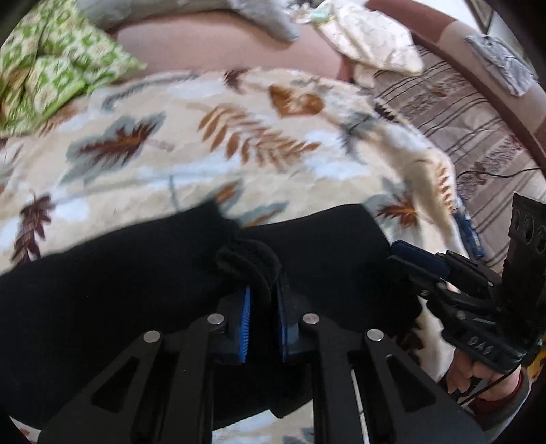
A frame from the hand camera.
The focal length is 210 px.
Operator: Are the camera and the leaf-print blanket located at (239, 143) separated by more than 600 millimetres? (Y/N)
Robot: N
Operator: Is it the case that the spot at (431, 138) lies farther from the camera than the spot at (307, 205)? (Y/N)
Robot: Y
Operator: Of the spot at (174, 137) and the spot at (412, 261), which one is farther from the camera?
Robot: spot at (174, 137)
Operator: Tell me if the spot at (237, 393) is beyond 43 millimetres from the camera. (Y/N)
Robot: Y
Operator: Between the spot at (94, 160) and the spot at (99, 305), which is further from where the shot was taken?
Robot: spot at (94, 160)
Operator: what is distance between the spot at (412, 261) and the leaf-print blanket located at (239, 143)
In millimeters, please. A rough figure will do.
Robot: 220
